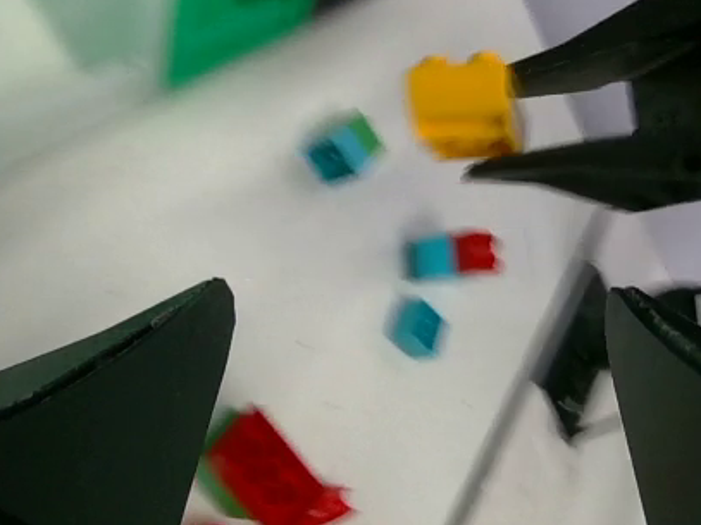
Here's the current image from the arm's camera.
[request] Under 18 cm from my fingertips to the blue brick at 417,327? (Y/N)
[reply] N
